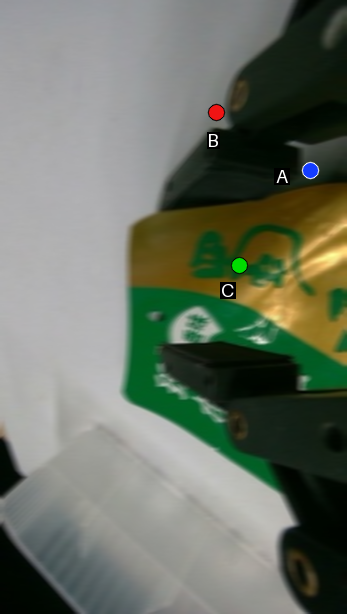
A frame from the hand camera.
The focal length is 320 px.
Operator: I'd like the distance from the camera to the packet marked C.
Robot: About 11.6 centimetres
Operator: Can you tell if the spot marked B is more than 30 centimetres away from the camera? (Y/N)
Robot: N
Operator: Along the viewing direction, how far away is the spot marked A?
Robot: About 9.6 centimetres
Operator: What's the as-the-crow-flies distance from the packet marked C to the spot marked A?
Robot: About 3.8 centimetres
